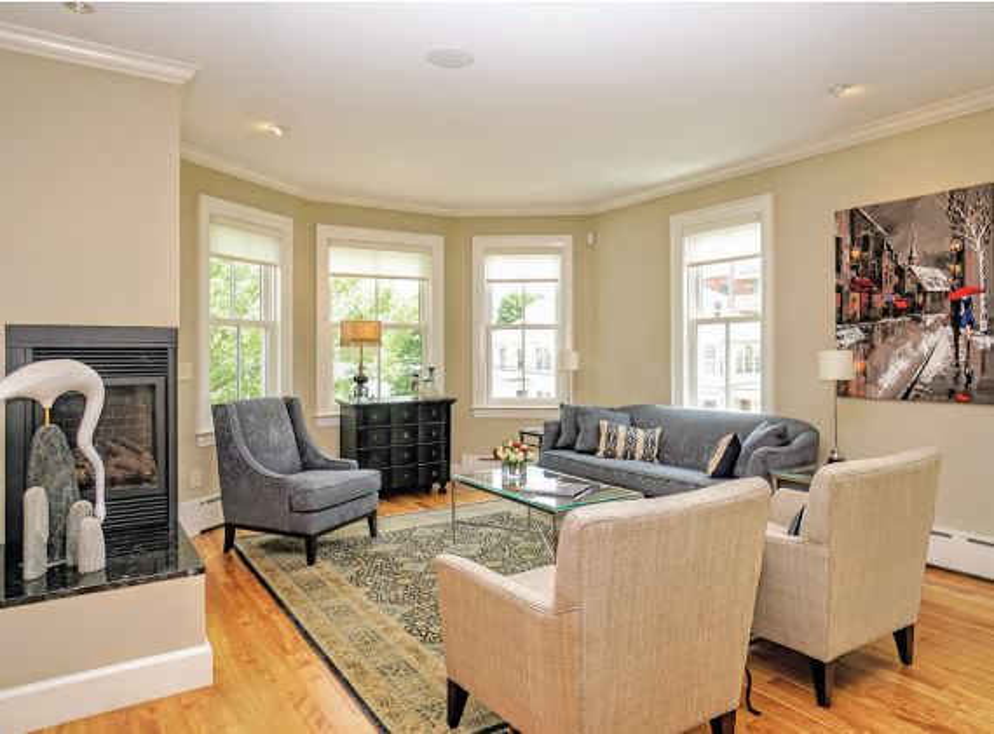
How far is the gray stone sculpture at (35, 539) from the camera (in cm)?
255.1
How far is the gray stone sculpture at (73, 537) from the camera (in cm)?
268.6
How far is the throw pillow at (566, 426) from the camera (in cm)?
575.8
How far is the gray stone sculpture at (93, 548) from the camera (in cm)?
264.1
